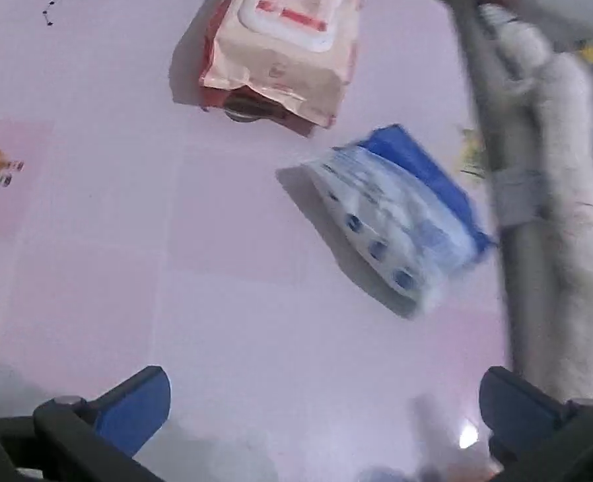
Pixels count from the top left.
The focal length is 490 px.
Query: In this picture, how far from the camera is the pink table at (109, 216), in m? A rough figure will do. Just the number.
Result: 0.31
Query: Please give distance of point (555, 53) from the pink table at (109, 216). I need it in m. A rough figure will do. Just the number.
Result: 0.45
Query: how far away is point (428, 202) from the camera in this shot
I need it in m. A rough figure will do. Just the number.
Result: 0.33
Query: Estimate the distance between the camera and point (253, 298). I need it in m. A rough figure will do. Just the number.
Result: 0.31
Query: which one closer to camera, point (269, 313) or point (300, 476)?
Result: point (300, 476)
Query: Identify whichever of point (267, 224) and point (555, 53) lies farther from the camera.
Result: point (555, 53)
Query: Could you work out the distance between point (267, 224) and point (300, 476), in m? A rough figure will do. Just the number.
Result: 0.17
